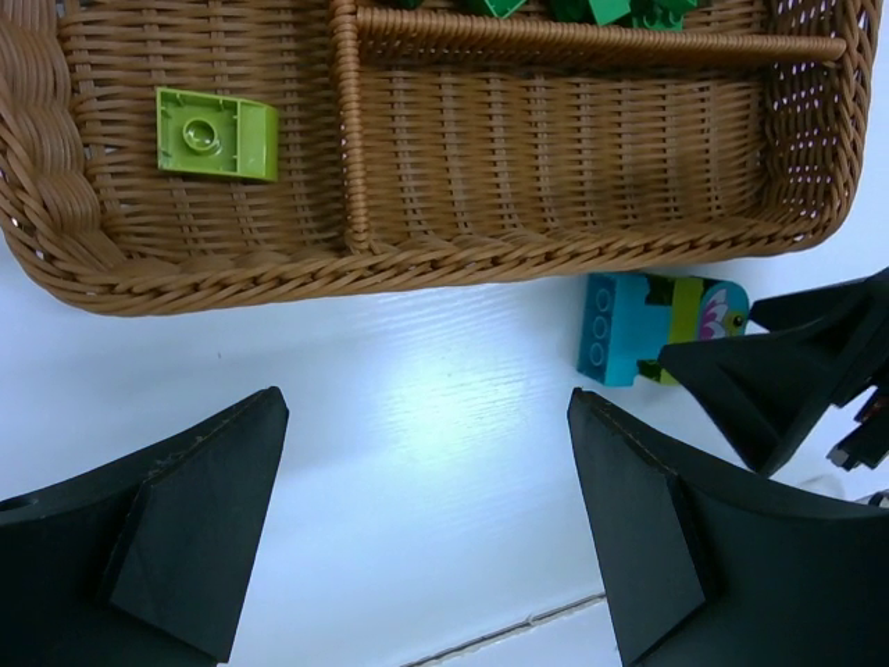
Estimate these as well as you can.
Q: In the picture, is the brown woven wicker tray at (461, 149) further left or further right than the small green plastic brick at (214, 135)? Format: JSON
A: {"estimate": "right"}
Q: Assess: does a 0.1 meters forward motion of the gripper leave the fingertips short of the brown woven wicker tray at (461, 149)? Format: JSON
A: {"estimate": true}
